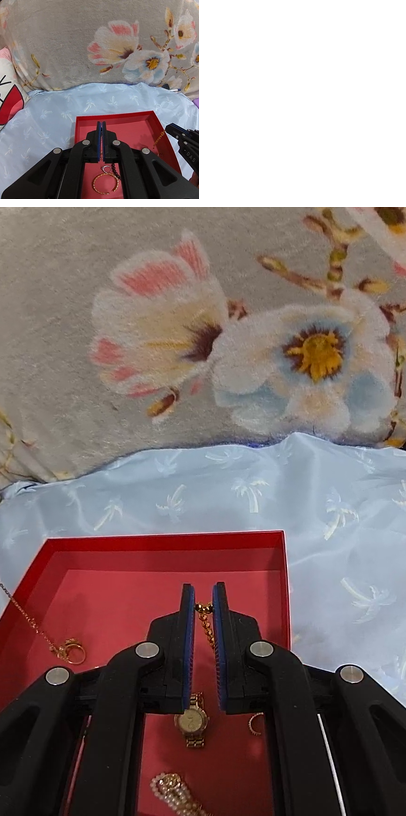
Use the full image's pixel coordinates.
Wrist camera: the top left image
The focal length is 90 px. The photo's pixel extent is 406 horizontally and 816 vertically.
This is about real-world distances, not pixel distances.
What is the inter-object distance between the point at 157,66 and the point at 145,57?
0.254 ft

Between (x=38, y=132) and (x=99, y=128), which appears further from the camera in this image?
(x=38, y=132)

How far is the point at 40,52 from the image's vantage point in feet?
0.886

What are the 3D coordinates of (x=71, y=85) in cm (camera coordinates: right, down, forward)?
(-12.7, -6.4, 40.7)

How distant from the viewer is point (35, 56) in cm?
27.7

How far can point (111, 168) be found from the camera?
18.4 centimetres

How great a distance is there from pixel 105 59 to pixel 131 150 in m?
0.320

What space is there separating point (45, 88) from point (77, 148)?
42.5 centimetres

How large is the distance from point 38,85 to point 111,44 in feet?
1.217

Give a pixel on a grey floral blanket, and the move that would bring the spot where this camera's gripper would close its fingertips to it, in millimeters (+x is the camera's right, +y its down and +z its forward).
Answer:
(101, 46), offset (4, -215, 152)

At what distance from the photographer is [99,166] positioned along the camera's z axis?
188 mm

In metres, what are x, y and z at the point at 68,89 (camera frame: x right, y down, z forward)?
(-0.139, -0.046, 0.411)

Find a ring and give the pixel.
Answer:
(106, 168)

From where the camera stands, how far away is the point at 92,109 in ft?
1.057

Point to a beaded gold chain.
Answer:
[159, 138]

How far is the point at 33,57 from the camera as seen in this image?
279 mm

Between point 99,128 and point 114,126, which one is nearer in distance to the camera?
point 99,128

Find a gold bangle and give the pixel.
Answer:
[105, 183]

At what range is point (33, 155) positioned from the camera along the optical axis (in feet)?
0.610

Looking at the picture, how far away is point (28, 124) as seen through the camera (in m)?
0.256

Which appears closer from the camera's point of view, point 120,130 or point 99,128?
point 99,128

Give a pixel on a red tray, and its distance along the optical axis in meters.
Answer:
(117,117), 0.269 meters
